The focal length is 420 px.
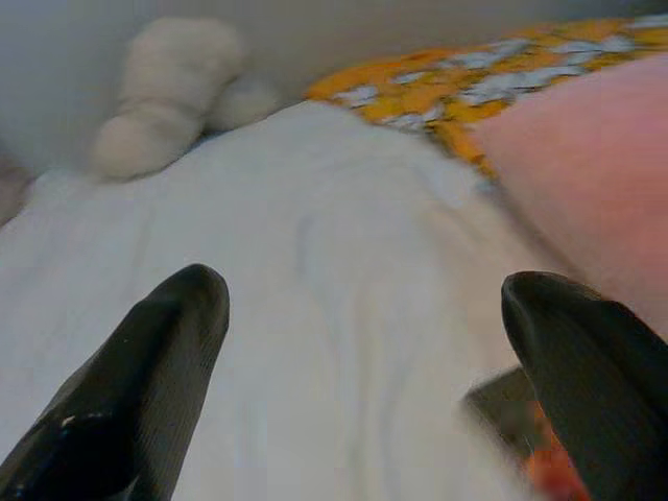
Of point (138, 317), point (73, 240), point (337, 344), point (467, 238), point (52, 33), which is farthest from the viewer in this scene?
point (52, 33)

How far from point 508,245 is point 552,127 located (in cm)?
11.5

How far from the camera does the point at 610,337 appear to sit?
69mm

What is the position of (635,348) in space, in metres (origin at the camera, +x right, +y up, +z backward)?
(0.048, -0.016, -0.066)

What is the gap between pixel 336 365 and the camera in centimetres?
33.3

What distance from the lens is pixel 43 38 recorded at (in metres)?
0.89

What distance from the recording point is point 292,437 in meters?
0.29

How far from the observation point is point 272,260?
19.12 inches

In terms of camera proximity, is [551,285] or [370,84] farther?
[370,84]

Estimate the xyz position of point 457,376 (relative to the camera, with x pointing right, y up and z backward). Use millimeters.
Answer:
(90, -93, -299)

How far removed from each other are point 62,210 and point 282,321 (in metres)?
0.63

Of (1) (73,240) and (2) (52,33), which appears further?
(2) (52,33)

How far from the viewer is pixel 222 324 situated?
0.331ft

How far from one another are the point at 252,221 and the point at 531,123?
0.36 metres

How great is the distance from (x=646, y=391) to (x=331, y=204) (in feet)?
1.71

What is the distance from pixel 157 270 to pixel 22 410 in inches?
7.81

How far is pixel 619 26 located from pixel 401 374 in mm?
1104

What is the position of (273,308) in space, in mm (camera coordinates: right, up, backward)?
(-56, -62, -411)

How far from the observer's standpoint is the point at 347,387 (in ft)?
1.03

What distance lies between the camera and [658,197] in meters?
0.24

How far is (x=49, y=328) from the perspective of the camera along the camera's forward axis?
0.46m

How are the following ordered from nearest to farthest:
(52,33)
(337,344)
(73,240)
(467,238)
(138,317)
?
(138,317) < (337,344) < (467,238) < (73,240) < (52,33)
